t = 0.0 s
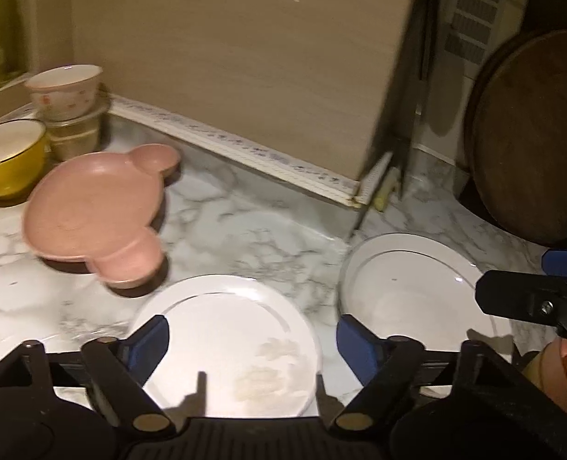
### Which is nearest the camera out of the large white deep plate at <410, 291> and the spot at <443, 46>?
the large white deep plate at <410, 291>

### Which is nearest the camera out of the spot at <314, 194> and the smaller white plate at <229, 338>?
the smaller white plate at <229, 338>

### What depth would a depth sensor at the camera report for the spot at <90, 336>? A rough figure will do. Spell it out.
ten inches

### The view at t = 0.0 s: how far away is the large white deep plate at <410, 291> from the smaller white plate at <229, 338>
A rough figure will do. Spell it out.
eight inches

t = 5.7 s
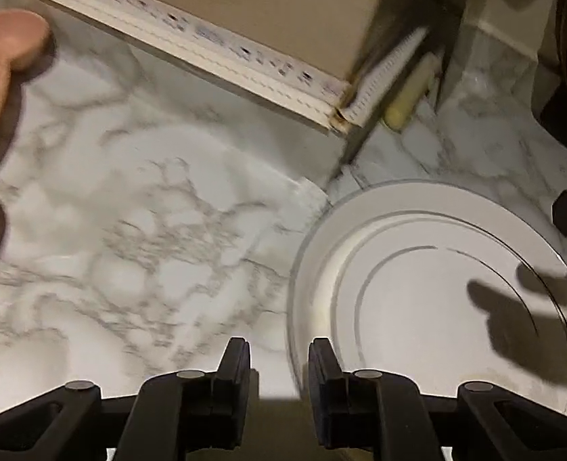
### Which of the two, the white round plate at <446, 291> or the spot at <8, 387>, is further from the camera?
the white round plate at <446, 291>

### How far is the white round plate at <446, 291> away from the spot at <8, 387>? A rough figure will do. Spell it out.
ten inches

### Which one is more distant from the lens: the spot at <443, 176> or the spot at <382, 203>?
the spot at <443, 176>

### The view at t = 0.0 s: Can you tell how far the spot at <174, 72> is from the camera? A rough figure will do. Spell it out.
sixteen inches

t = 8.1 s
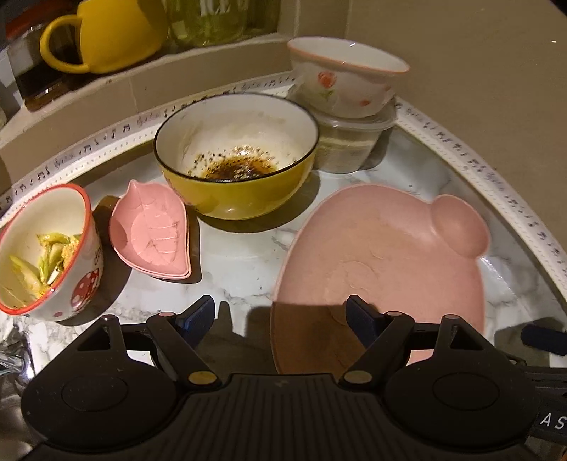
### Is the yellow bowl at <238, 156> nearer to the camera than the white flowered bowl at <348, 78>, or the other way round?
the white flowered bowl

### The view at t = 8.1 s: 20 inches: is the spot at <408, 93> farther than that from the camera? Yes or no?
no

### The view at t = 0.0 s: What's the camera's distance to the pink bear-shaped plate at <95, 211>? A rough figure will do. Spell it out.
fifteen inches

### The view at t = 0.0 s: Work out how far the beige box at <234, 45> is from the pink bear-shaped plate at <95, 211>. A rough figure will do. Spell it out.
ten inches

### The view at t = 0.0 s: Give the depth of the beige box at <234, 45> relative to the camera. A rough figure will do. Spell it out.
fourteen inches

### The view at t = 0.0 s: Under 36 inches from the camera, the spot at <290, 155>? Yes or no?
yes

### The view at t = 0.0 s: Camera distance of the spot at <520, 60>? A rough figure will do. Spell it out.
fourteen inches

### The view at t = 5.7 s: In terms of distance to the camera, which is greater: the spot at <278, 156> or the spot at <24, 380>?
the spot at <278, 156>

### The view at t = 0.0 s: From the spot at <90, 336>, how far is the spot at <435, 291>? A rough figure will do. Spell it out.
fourteen inches

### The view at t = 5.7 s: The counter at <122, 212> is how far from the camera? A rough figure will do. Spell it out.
twelve inches

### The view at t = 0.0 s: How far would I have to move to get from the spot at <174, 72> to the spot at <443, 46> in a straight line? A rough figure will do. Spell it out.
sixteen inches

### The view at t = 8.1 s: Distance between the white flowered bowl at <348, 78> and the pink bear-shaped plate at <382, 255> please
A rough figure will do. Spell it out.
six inches

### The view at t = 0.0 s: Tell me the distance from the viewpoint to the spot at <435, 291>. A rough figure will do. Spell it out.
fifteen inches

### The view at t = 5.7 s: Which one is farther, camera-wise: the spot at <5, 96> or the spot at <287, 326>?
the spot at <5, 96>

